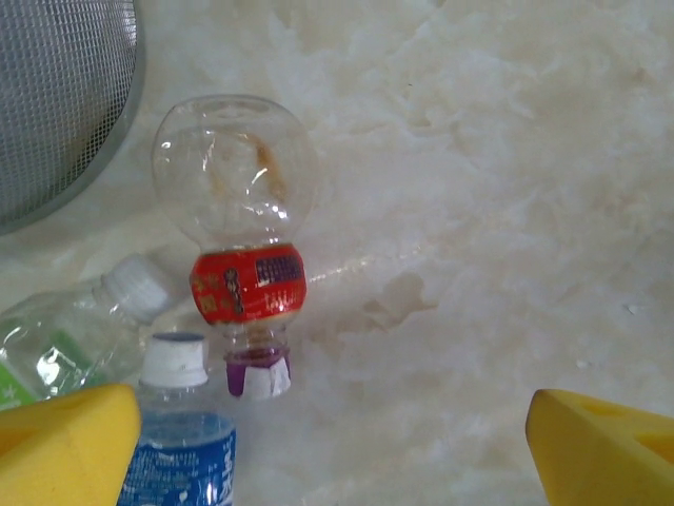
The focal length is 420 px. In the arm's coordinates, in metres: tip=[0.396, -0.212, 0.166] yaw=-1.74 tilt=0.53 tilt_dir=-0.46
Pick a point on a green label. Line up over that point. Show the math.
Green label: pixel (53, 348)
Going straight down, the gripper lands at: (291, 327)
Offset right in the image ~ -0.108 m
Offset up in the image ~ -0.002 m
Image right, in the arm's axes = (cos(yaw), sin(yaw)) = (cos(-1.74), sin(-1.74)) = (-0.168, -0.986)
Image up, in the arm's axes = (-sin(yaw), cos(yaw)) = (0.986, -0.168)
Move = offset right * image right + offset up * image up = -0.108 * (-0.168, -0.986) + (-0.002) * (0.986, -0.168) = (0.016, 0.107) m
Goal = tip + move = (0.396, -0.212) + (0.016, 0.107) = (0.412, -0.105) m
Length of the move = sqrt(0.016**2 + 0.107**2) = 0.108 m
Lined up already (within 0.02 m)? 0.108 >= 0.02, so no
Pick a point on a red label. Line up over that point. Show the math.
Red label: pixel (249, 285)
Going straight down, the gripper lands at: (291, 327)
Offset right in the image ~ -0.023 m
Offset up in the image ~ 0.026 m
Image right, in the arm's axes = (cos(yaw), sin(yaw)) = (cos(-1.74), sin(-1.74)) = (-0.168, -0.986)
Image up, in the arm's axes = (-sin(yaw), cos(yaw)) = (0.986, -0.168)
Move = offset right * image right + offset up * image up = -0.023 * (-0.168, -0.986) + 0.026 * (0.986, -0.168) = (0.029, 0.018) m
Goal = tip + move = (0.396, -0.212) + (0.029, 0.018) = (0.425, -0.194) m
Length of the move = sqrt(0.029**2 + 0.018**2) = 0.034 m
Lined up already (within 0.02 m)? 0.034 >= 0.02, so no
